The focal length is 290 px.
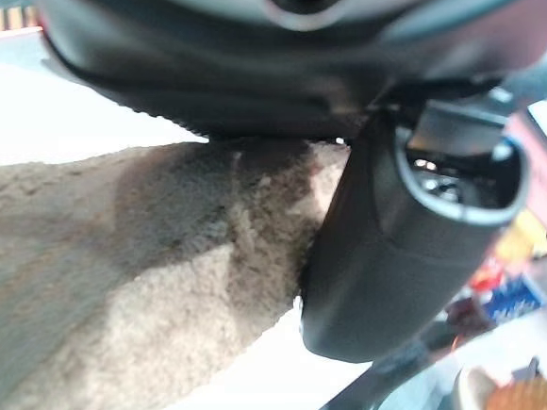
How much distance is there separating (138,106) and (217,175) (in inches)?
1.15

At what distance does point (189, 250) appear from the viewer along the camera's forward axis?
8.2cm

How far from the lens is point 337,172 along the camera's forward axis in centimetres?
9.1

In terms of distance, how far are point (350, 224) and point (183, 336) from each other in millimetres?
52

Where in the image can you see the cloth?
(124,263)

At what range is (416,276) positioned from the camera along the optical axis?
6.0 cm

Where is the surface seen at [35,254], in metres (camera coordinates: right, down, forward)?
(-0.059, 0.012, 0.075)

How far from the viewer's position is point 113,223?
0.270 ft

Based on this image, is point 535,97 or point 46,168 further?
point 46,168

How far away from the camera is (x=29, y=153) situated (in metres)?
0.232

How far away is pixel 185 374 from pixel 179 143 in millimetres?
68

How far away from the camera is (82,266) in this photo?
7.7cm

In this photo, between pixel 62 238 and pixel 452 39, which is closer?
pixel 452 39

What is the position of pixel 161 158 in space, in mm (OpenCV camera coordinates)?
(-35, -14, 93)

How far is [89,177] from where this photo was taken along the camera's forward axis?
0.084 meters

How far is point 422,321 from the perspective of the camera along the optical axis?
0.226ft

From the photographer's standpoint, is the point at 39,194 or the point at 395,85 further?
the point at 39,194

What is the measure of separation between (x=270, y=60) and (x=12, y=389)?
8.9cm
